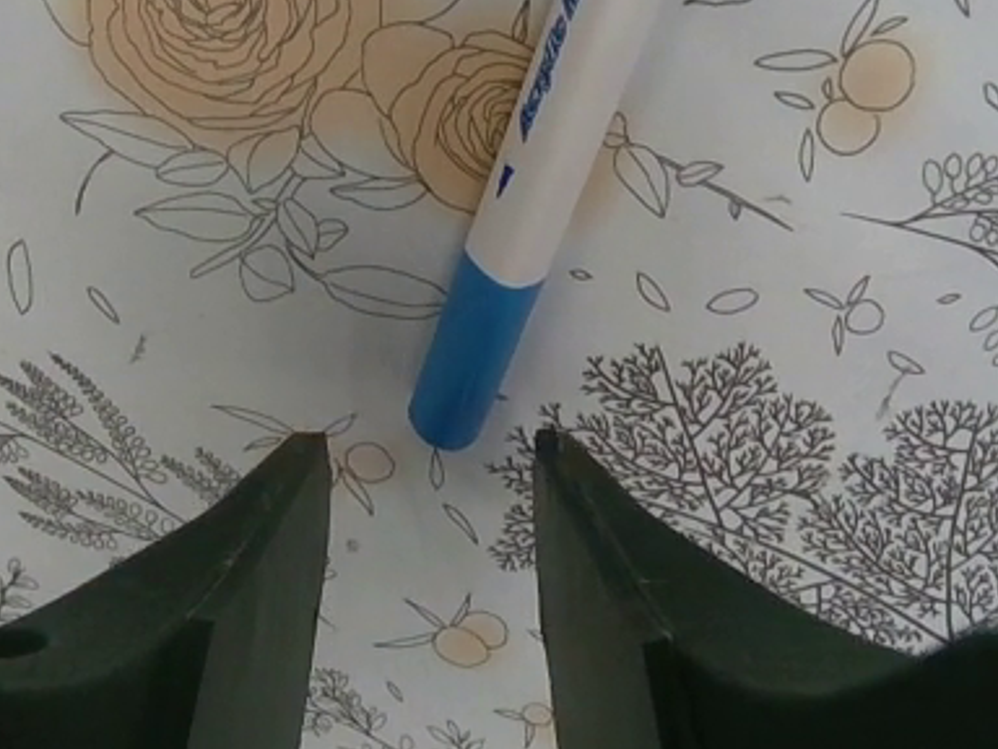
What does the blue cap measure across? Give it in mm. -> 12
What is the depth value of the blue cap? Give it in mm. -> 149
